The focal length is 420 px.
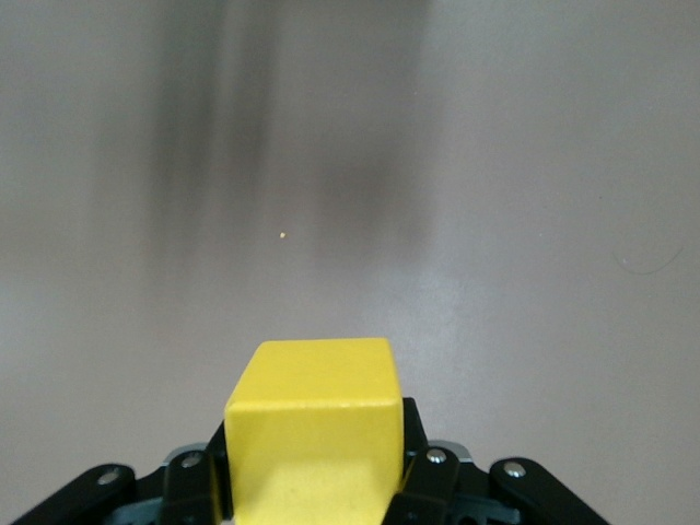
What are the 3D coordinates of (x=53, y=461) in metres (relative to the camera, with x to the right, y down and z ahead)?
(-0.301, 0.198, 0.421)

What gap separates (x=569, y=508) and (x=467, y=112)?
326 mm

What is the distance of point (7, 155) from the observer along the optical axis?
399 mm

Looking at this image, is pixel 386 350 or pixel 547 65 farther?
pixel 547 65

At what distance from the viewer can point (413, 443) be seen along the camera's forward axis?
124 mm

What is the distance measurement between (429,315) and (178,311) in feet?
0.759

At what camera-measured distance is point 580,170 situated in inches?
13.88

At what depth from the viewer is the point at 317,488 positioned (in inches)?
4.74

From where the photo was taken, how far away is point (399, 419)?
11.9 centimetres

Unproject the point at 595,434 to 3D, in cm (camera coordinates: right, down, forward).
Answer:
(21.3, 15.0, 36.9)

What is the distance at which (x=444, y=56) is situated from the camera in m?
0.355

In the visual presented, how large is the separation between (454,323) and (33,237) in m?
0.406

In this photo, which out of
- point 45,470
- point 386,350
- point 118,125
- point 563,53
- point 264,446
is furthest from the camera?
point 45,470

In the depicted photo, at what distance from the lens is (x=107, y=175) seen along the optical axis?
0.391m

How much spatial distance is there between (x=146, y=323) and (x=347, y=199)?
0.734ft

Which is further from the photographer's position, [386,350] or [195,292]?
[195,292]

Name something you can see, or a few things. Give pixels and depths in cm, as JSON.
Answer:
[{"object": "yellow block", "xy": [312, 420], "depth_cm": 11.9}, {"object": "bare brown table cover", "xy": [492, 164], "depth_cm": 35.9}]

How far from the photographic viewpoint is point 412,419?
5.43 inches
